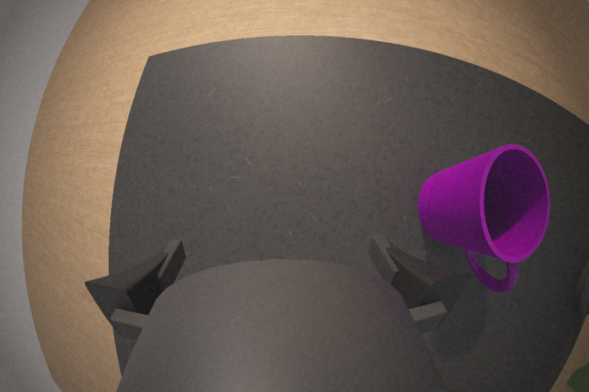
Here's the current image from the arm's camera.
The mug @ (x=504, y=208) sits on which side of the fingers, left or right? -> right
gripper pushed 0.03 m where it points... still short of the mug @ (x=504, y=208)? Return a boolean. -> False
